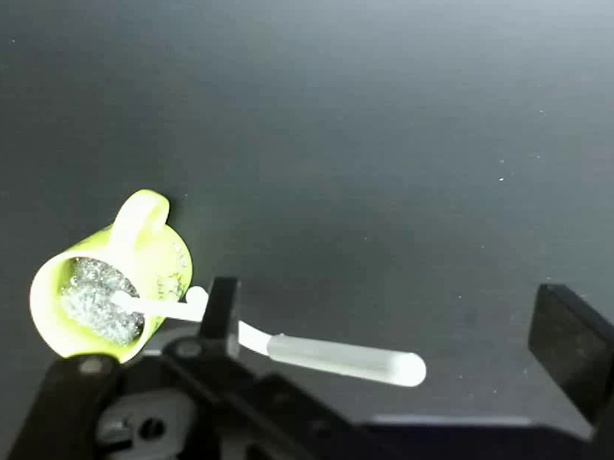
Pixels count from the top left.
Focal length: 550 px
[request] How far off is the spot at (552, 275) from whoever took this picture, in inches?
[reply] 16.4 inches.
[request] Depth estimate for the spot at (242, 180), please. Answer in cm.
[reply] 42.2 centimetres.
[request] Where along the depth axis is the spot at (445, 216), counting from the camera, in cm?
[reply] 41.4 centimetres.
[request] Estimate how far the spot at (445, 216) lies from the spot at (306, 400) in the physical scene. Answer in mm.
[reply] 340 millimetres.
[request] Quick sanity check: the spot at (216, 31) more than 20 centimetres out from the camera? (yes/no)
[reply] Yes.
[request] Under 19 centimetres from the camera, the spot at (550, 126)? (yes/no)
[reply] No.
